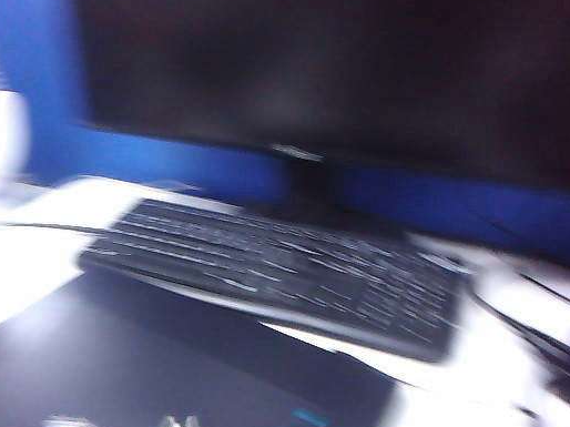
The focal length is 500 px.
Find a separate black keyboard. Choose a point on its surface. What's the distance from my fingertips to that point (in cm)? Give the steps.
Where the fingertips would meet: pixel (178, 425), depth ~ 9.6 cm
Separate black keyboard: pixel (373, 292), depth ~ 50.9 cm
Ahead = object depth - fingertip depth = 50.9 - 9.6 = 41.3 cm
Right of the fingertips ~ 15.7 cm
Down from the fingertips ~ 2.7 cm
Total distance = sqrt(ahead**2 + right**2 + down**2) = sqrt(41.3**2 + 15.7**2 + 2.7**2) = 44.3 cm
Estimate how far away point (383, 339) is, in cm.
45.8
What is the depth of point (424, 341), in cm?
45.3
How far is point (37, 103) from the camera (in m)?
0.905
